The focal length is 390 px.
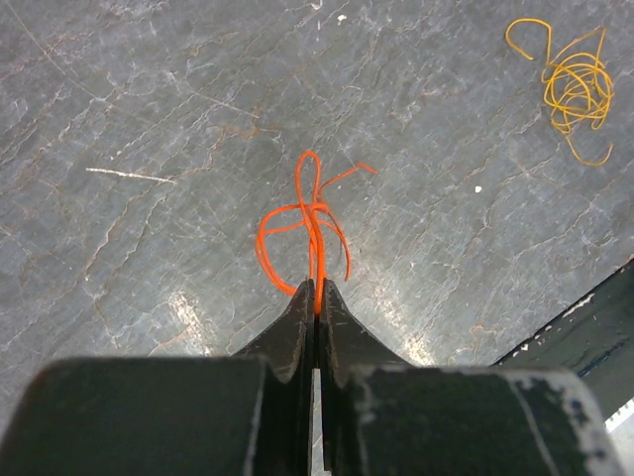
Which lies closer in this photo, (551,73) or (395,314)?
(395,314)

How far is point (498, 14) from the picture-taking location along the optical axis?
38.3 cm

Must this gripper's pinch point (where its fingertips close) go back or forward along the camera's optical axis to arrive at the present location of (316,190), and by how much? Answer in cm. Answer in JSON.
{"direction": "forward", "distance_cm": 19.1}

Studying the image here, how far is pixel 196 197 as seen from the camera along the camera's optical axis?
0.322 metres

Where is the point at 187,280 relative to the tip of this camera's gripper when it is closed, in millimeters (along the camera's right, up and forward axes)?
(-109, -14, 169)

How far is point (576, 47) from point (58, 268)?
52.7 centimetres

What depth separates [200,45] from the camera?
32.7 cm

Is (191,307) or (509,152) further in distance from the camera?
(509,152)

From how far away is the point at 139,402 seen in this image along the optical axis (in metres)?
0.031

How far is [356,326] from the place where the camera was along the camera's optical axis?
98 millimetres

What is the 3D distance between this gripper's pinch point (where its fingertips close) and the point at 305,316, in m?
0.043

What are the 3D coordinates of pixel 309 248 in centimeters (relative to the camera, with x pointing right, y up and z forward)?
(-1.2, -0.8, 33.4)

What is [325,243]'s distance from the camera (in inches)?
13.40

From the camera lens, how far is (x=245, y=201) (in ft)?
1.079

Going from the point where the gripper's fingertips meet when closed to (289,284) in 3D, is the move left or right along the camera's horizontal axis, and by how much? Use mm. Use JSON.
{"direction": "left", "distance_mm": 26}

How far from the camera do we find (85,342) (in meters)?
0.302

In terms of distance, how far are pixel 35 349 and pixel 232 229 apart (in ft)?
0.573

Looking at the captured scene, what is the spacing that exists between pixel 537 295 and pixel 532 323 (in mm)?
28

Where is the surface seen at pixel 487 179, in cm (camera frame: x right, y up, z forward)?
(15.9, 5.7, 37.3)

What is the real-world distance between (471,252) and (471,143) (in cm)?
10.5

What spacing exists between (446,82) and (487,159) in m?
0.083

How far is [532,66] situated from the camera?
0.388m

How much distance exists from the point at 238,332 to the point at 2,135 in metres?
0.238

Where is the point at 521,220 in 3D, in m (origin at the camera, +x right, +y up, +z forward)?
(0.194, 0.018, 0.378)
